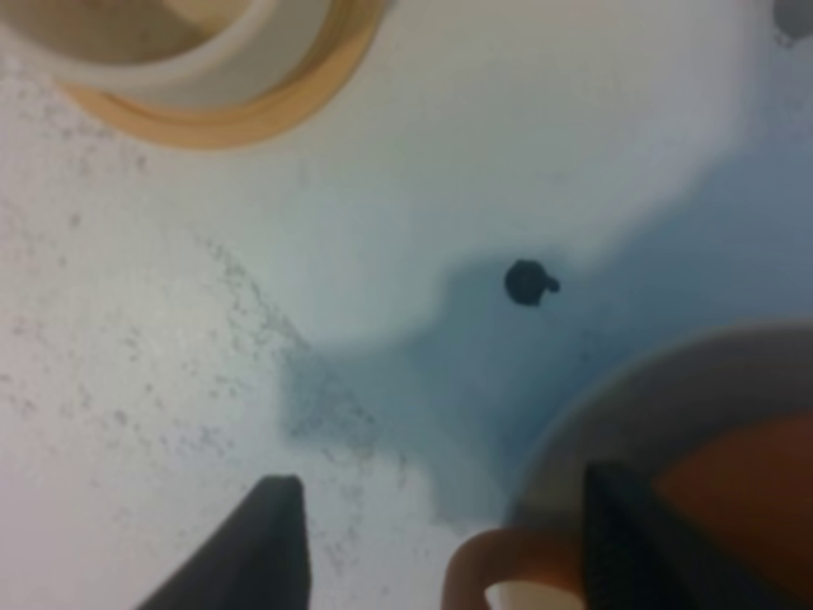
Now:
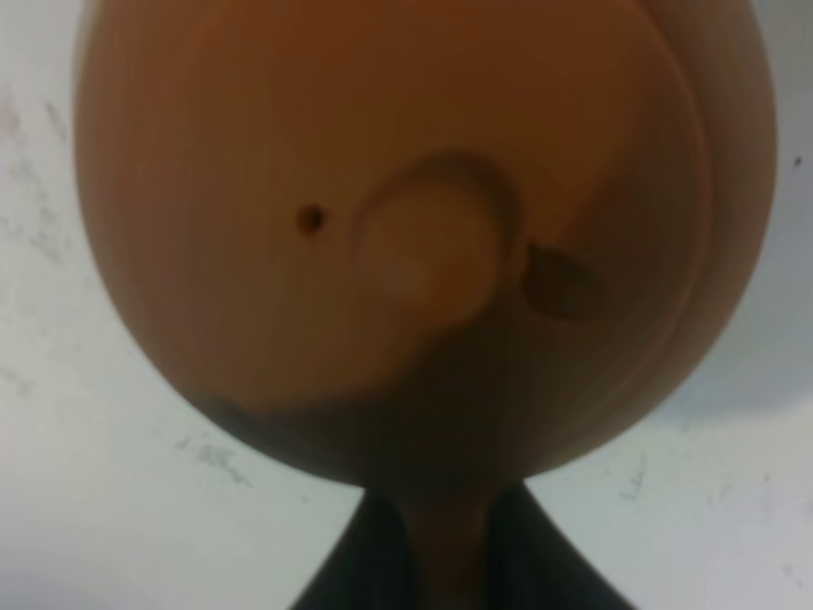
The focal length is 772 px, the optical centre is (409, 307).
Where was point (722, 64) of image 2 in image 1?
out of view
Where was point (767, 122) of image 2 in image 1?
out of view
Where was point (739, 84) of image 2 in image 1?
out of view
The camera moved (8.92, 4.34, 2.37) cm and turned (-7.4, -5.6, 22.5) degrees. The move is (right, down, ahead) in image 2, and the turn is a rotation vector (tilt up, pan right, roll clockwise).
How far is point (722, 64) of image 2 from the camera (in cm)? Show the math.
Match in image 1: out of view, so can't triangulate
Depth by eye ~ 13.3 cm
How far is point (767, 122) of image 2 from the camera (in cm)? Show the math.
Match in image 1: out of view, so can't triangulate
Depth by eye ~ 13.7 cm
